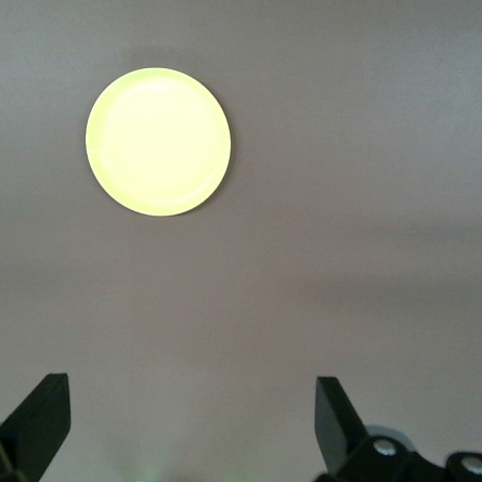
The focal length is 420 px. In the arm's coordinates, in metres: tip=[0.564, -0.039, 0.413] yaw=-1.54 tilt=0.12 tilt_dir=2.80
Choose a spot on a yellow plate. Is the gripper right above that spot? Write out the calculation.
Yellow plate: at (158, 141)
Spot straight below the gripper: (226, 209)
Gap right in the image ~ -0.087 m
Gap up in the image ~ 0.091 m
Image right, in the arm's axes = (cos(yaw), sin(yaw)) = (cos(-1.54), sin(-1.54)) = (0.031, -1.000)
Image up, in the arm's axes = (-sin(yaw), cos(yaw)) = (1.000, 0.031)
Move = gap right * image right + gap up * image up = -0.087 * (0.031, -1.000) + 0.091 * (1.000, 0.031) = (0.088, 0.090) m
New position = tip + move = (0.564, -0.039) + (0.088, 0.090) = (0.652, 0.051) m
Length of the move = sqrt(0.088**2 + 0.090**2) = 0.126 m
Lined up (within 0.02 m)? 0.126 >= 0.02, so no
